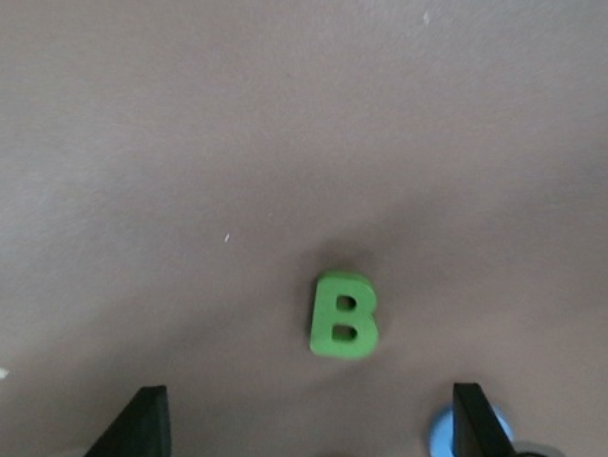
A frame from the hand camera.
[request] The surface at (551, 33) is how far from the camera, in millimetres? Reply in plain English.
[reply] From the lens, the surface at (551, 33) is about 172 mm away.
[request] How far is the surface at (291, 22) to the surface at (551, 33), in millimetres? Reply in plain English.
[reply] Straight-line distance, the surface at (291, 22) to the surface at (551, 33): 90 mm.
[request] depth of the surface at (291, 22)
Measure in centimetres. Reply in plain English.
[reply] From the lens, the surface at (291, 22) is about 17.9 cm away.
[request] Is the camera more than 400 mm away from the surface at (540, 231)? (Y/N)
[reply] N
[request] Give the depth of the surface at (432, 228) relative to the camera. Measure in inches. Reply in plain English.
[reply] The distance between the lens and the surface at (432, 228) is 7.6 in.
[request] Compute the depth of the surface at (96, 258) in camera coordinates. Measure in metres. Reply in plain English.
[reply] The surface at (96, 258) appears at a camera distance of 0.207 m.
